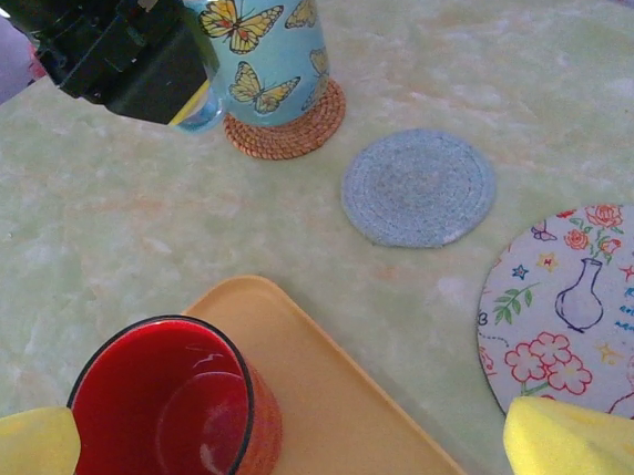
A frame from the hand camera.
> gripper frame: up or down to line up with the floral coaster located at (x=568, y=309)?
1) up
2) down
2)
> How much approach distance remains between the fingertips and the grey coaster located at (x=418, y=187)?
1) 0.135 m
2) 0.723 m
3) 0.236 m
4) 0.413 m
3)
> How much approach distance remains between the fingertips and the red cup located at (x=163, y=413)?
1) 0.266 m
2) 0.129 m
2)
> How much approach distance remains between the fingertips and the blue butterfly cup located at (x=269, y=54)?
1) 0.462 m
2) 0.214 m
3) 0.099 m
2)
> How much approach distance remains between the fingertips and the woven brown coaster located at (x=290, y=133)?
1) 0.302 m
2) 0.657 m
1)
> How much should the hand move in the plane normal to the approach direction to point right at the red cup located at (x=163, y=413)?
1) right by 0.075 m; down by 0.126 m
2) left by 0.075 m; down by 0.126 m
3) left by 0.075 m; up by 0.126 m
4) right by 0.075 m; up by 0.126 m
2)
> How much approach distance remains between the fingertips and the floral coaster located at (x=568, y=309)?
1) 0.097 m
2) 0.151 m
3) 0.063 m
2)
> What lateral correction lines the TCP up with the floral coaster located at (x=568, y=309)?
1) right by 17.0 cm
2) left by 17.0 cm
1)
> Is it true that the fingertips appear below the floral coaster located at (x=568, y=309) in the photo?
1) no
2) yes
2)
